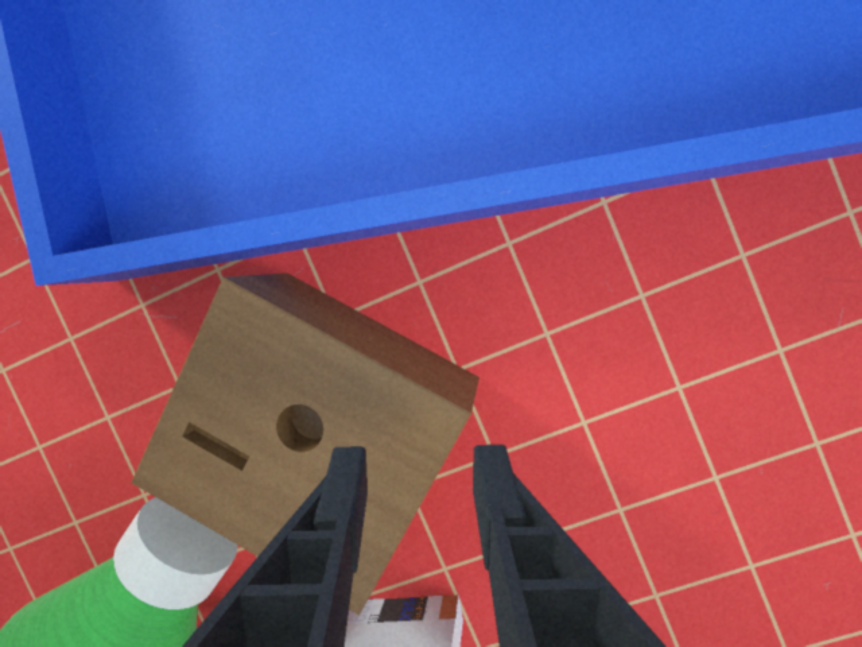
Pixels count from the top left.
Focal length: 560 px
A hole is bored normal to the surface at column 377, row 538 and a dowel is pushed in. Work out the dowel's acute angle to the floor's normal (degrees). 0°
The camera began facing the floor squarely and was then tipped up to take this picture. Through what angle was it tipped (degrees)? 10°
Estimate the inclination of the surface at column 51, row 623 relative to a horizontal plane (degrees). 50°
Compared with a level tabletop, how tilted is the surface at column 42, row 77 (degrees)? 90°
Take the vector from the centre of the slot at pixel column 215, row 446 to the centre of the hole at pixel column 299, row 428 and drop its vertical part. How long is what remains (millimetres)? 23 mm
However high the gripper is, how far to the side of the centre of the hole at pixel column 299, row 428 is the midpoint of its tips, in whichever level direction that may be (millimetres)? 34 mm
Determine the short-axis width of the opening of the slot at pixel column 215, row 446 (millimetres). 5 mm
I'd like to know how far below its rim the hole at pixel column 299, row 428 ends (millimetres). 10 mm
